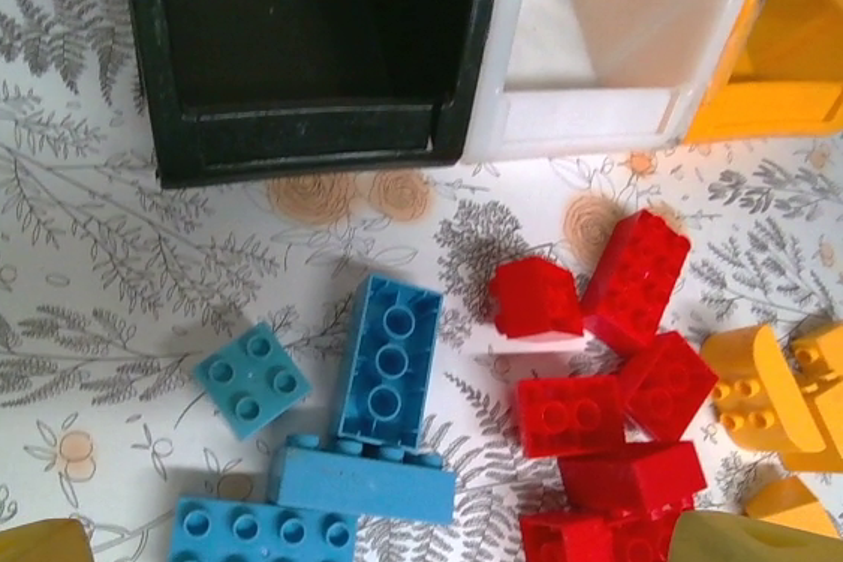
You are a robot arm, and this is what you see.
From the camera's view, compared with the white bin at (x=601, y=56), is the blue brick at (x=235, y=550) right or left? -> Left.
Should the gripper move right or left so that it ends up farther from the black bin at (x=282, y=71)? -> Right.
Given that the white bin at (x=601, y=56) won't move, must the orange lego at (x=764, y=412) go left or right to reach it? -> Left.
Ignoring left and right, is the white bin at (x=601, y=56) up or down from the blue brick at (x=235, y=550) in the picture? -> Up.
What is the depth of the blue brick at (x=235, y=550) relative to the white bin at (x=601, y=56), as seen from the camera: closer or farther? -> Closer.
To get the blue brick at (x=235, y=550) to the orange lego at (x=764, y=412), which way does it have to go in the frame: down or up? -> Up.
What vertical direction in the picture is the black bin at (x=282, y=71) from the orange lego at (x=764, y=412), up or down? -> Up.
